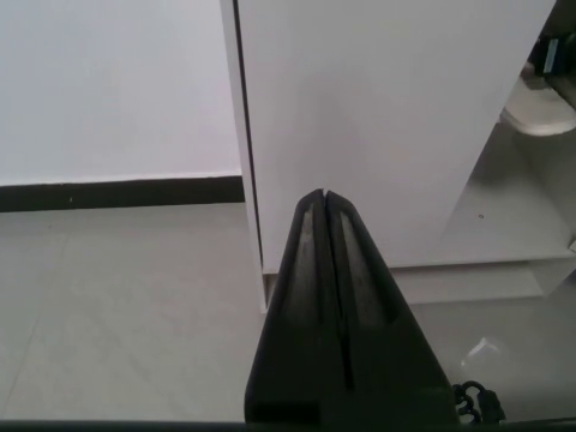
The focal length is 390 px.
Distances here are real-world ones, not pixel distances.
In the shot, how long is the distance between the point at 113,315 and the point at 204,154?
288mm

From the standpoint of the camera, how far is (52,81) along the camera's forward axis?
1.780 feet

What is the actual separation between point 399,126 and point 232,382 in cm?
40.7

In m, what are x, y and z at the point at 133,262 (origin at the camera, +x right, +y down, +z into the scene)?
(-0.255, 0.076, 0.646)

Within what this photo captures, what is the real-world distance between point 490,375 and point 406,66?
18.50 inches

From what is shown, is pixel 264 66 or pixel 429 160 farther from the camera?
pixel 429 160

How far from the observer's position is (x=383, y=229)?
1.448 ft

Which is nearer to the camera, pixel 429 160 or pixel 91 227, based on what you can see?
pixel 429 160

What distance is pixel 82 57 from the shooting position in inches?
20.47

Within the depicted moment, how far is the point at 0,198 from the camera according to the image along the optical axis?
67.8 cm

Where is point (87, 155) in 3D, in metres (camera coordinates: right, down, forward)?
(-0.326, -0.098, 0.634)

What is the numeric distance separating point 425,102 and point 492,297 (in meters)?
0.422

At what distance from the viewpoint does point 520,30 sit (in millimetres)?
276

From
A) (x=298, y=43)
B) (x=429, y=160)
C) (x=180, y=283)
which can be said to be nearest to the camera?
(x=298, y=43)

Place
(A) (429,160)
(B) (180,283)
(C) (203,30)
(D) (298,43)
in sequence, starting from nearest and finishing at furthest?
(D) (298,43), (A) (429,160), (C) (203,30), (B) (180,283)

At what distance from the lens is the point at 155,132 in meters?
0.609

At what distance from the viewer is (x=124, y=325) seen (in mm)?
587

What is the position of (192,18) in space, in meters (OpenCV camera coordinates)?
(-0.120, -0.247, 0.490)

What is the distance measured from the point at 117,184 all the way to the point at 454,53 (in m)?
0.568

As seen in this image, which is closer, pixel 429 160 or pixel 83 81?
pixel 429 160

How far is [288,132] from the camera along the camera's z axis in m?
0.330

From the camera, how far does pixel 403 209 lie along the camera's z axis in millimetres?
416

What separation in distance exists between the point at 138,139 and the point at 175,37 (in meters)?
0.180
